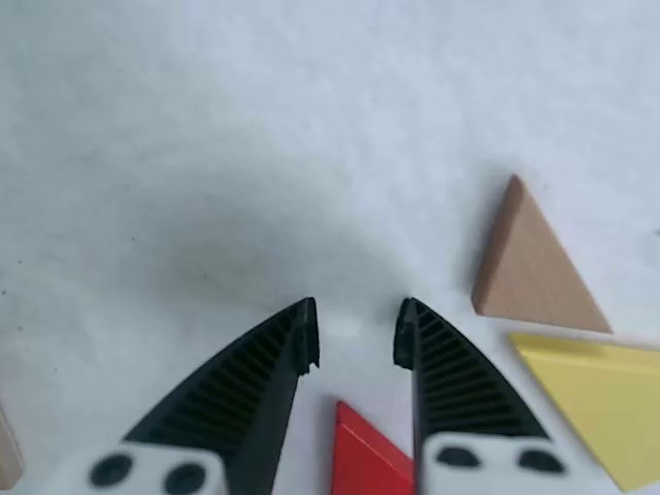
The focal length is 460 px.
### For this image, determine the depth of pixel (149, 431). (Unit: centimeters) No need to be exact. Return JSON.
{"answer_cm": 8}

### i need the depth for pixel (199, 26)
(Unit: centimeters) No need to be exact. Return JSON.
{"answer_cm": 9}

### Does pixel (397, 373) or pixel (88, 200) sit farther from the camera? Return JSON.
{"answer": "pixel (397, 373)"}

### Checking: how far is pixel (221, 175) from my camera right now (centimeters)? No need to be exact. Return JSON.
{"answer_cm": 11}

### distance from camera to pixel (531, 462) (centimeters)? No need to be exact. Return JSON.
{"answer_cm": 8}

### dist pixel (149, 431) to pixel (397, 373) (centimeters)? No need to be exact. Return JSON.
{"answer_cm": 7}

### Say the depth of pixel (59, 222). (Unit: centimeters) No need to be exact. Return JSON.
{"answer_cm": 12}

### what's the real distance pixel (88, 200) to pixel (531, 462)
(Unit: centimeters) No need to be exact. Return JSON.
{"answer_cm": 11}

